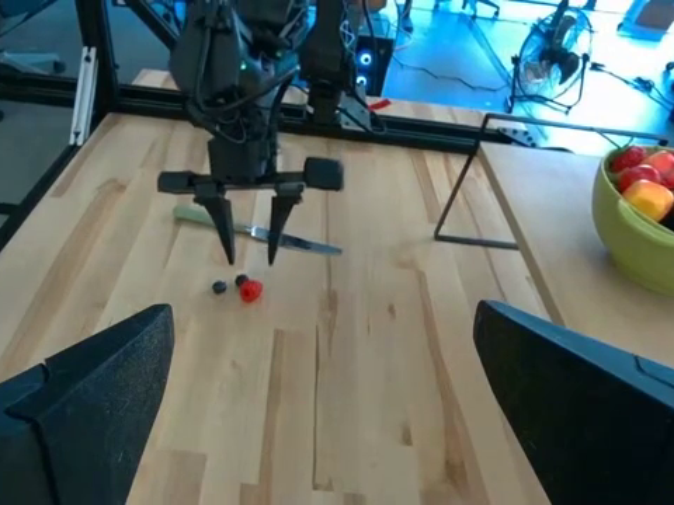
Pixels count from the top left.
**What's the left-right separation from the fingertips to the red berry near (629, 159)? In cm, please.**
right by 26.0 centimetres

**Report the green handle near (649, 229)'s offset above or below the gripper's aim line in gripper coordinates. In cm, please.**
down by 3.6 centimetres

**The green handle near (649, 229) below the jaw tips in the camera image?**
no

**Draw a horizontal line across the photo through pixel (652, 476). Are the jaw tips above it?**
yes

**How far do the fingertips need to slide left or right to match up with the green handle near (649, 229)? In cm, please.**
right by 22.4 centimetres

